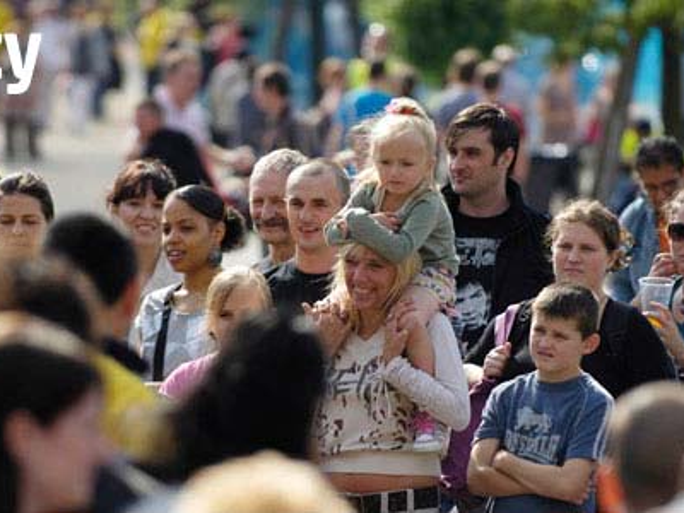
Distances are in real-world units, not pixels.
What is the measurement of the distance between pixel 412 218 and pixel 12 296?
657cm

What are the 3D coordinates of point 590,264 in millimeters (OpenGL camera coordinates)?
(840, -26, -16366)

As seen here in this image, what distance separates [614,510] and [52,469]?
1938 mm

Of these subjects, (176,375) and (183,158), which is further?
(183,158)

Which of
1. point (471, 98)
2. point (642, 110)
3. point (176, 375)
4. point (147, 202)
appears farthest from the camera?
point (642, 110)

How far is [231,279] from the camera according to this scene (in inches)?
608

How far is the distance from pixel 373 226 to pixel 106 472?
22.5 ft

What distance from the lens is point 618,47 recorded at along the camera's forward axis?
34881 mm

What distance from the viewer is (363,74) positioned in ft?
141

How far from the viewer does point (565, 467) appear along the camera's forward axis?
14.9 meters

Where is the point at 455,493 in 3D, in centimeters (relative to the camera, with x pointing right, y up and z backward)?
(37, -78, -1598)

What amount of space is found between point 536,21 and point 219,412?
85.1ft

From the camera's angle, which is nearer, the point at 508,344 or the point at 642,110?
the point at 508,344

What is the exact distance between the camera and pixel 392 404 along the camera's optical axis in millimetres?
15155

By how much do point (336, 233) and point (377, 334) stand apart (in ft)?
1.54

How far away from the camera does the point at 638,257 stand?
20260 millimetres

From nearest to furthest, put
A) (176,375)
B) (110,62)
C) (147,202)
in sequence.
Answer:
(176,375) → (147,202) → (110,62)

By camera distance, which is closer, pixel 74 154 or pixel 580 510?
pixel 580 510

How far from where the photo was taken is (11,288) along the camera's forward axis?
9.38 metres

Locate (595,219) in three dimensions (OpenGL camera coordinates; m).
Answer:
(0.87, 0.13, -16.56)

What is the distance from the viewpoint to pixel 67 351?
8.16m

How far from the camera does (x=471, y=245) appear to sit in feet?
58.3

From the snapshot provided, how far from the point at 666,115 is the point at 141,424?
2801 cm
